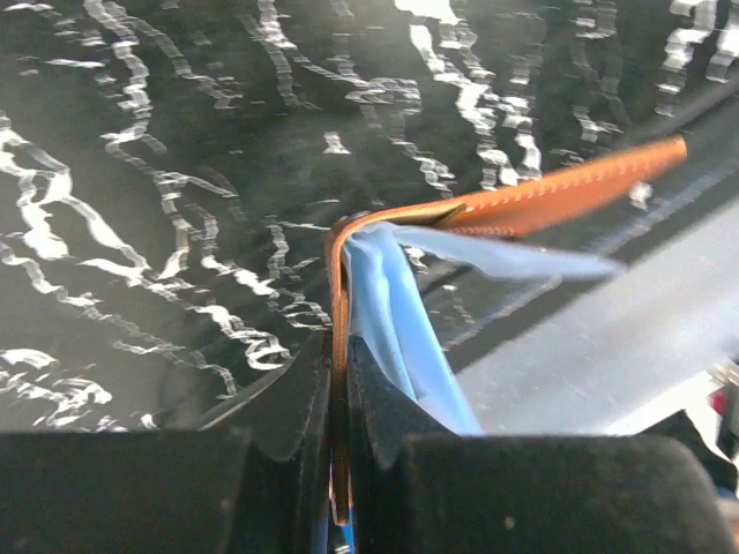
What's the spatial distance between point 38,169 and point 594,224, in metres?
0.380 m.

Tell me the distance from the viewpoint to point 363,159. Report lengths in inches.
11.3 in.

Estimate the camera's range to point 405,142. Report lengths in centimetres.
28.9 cm.

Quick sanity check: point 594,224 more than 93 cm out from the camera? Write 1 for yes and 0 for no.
0

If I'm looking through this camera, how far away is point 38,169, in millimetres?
224 mm.

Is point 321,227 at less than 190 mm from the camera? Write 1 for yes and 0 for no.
0

